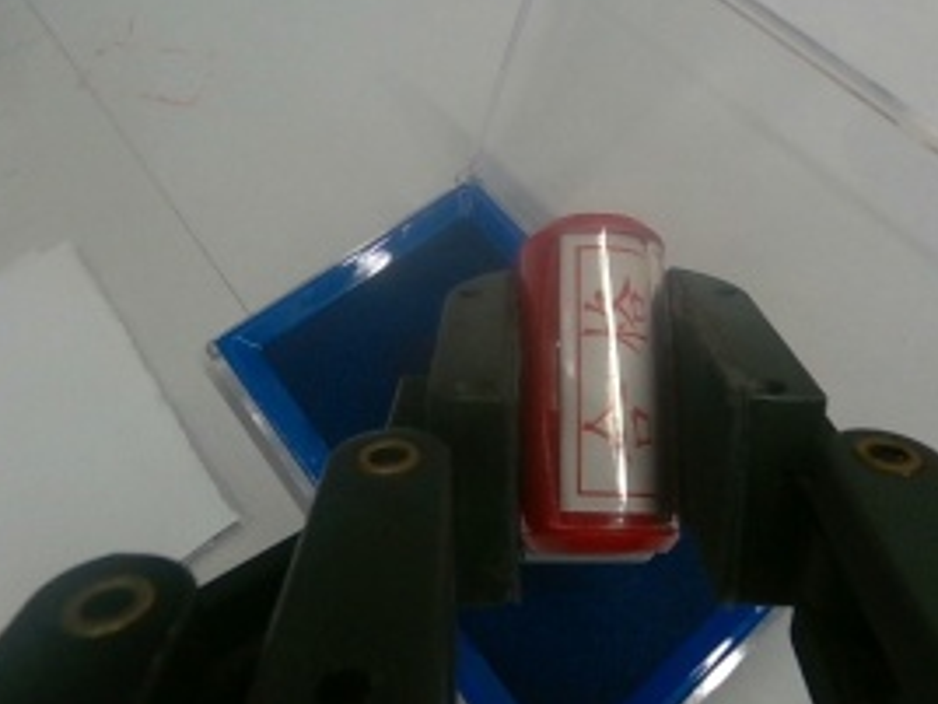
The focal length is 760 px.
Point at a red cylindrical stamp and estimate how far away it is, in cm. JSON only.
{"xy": [593, 492], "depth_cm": 8.8}
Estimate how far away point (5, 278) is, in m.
0.21
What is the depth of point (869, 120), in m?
0.14
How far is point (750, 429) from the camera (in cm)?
7.5
